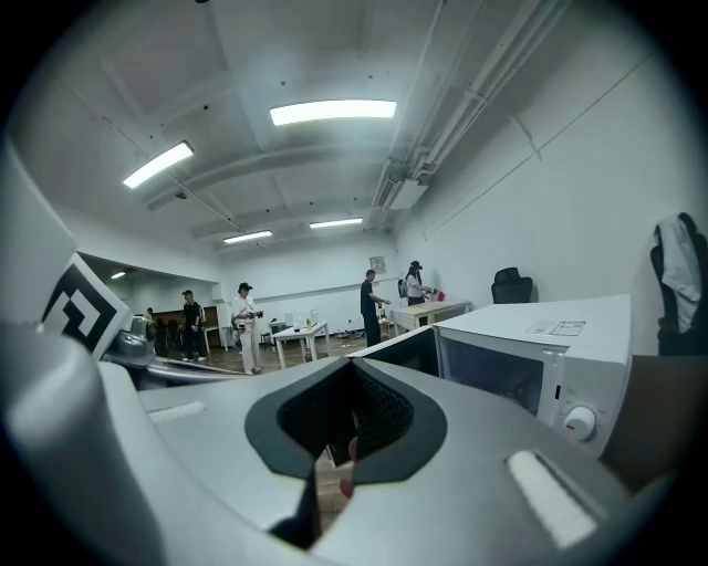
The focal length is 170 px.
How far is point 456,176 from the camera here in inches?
86.05

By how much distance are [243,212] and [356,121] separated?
3.155m

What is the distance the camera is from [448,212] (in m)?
2.589

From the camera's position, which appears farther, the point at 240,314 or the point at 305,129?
the point at 240,314

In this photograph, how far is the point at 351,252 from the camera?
5.106 m

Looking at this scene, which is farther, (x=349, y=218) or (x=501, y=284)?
(x=349, y=218)

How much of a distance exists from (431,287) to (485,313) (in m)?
3.400

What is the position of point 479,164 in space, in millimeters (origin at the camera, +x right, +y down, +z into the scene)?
(1678, -1512, 1685)

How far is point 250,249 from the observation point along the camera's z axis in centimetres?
476.2

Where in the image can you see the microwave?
[543,358]

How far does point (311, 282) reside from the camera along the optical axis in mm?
4886

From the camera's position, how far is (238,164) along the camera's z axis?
203.4cm

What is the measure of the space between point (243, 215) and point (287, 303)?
8.895 ft

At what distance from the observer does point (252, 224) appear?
12.324ft

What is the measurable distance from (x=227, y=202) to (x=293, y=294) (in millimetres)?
2992

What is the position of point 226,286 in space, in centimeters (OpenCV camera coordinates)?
(-408.6, 33.4, 455.8)

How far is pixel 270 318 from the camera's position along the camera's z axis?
15.296 feet
